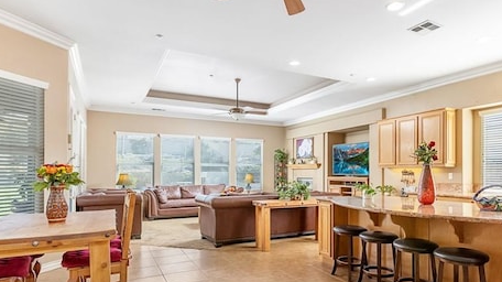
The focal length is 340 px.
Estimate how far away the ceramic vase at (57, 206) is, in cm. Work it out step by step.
Edge pixels: (57, 185), (57, 222)
True size ≈ 31.5 cm
Size in the image = 222 - 185 = 37 px
Distance = focal length · true size / size in the image = 340 · 31.5 / 37 = 289.5 cm
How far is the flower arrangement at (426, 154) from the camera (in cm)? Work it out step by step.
Edge pixels: (414, 152), (438, 152)
True size ≈ 24.3 cm
Size in the image = 438 - 414 = 24 px
Distance = focal length · true size / size in the image = 340 · 24.3 / 24 = 344.2 cm
